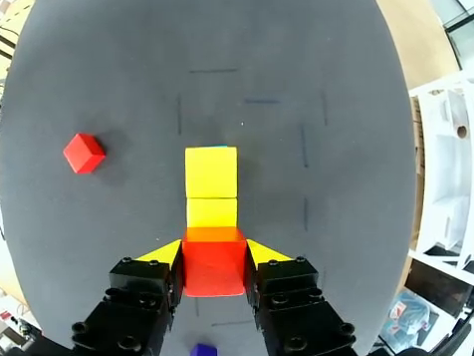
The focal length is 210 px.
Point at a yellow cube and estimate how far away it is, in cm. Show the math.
Location: (211, 166)
Opposite edges: (185, 172), (236, 172)
Size in the image = 236 − 185 = 51 px
Physical size ≈ 3.0 cm
Depth = focal length × physical size / size in the image = 210 × 3.0 / 51 = 12.4 cm
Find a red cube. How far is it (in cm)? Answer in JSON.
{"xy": [83, 153], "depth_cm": 17.6}
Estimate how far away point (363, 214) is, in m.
0.219
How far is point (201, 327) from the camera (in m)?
0.213
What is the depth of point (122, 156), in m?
0.208
